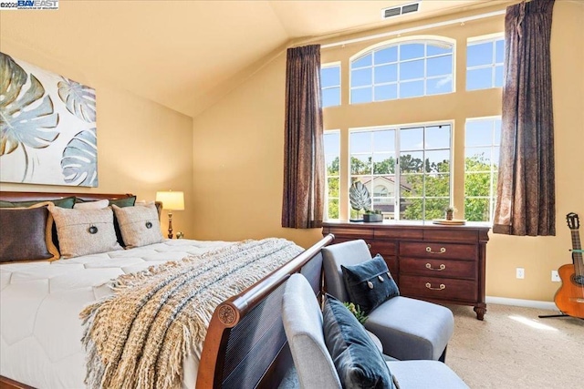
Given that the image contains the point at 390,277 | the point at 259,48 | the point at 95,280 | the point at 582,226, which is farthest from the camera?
the point at 259,48

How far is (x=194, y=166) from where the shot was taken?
4332 mm

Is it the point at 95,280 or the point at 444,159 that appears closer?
the point at 95,280

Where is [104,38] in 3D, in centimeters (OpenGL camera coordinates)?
(-173, 144, -257)

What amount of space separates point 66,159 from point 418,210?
3.76 metres

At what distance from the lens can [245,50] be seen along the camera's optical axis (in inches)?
139

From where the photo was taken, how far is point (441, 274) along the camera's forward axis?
2.80 m

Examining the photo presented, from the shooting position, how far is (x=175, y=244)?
2.54 metres

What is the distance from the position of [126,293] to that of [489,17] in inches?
165

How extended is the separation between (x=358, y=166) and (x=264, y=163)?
4.25ft

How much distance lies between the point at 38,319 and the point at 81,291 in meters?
0.21

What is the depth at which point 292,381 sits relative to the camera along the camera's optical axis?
182 centimetres

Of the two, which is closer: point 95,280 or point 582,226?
point 95,280

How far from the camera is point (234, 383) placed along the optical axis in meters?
1.08

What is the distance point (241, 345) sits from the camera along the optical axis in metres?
1.10

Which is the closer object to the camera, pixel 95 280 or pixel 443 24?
pixel 95 280

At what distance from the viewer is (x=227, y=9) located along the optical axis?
2.86 meters

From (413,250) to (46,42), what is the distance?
3852 millimetres

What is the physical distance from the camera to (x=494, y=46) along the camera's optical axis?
318cm

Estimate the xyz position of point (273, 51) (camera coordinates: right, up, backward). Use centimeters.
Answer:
(-25, 195, -380)

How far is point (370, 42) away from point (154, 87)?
8.99 ft

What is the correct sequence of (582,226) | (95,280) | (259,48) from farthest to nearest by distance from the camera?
(259,48)
(582,226)
(95,280)

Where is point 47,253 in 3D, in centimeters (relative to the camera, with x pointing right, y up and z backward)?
(-172, -42, -197)
